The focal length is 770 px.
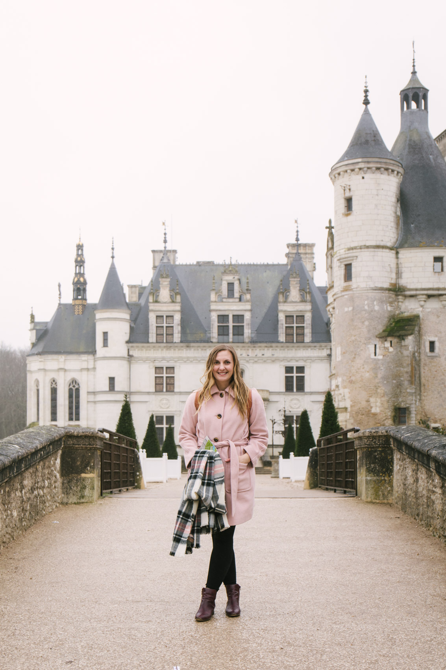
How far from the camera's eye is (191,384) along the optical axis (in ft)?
147

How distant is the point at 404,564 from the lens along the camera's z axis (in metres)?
6.38

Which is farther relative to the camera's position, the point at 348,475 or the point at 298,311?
the point at 298,311

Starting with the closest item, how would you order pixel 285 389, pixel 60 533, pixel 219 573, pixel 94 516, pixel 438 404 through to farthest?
pixel 219 573 < pixel 60 533 < pixel 94 516 < pixel 438 404 < pixel 285 389

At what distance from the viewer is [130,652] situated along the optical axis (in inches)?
161

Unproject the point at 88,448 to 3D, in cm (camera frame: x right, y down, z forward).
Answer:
(-180, 152, 1027)

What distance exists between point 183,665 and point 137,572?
7.48 ft

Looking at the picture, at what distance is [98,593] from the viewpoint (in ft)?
17.8

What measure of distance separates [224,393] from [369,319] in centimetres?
2798

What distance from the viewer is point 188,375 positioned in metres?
44.8

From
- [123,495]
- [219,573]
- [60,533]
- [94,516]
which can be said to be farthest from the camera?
[123,495]

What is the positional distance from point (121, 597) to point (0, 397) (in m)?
70.5

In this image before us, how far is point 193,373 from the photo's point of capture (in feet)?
147

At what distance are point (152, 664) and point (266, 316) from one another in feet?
141

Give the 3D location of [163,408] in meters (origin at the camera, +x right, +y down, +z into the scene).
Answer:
(-3.47, 4.25, 44.38)

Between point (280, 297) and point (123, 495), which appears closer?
point (123, 495)

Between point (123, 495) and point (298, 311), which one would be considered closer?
point (123, 495)

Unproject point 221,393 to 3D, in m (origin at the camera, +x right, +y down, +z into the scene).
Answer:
(-0.01, 0.38, 4.98)

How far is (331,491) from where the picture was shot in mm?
15578

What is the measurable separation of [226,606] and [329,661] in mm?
1026

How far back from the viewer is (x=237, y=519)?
15.5 ft

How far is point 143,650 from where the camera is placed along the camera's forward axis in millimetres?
4121

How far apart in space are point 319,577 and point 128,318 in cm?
3985
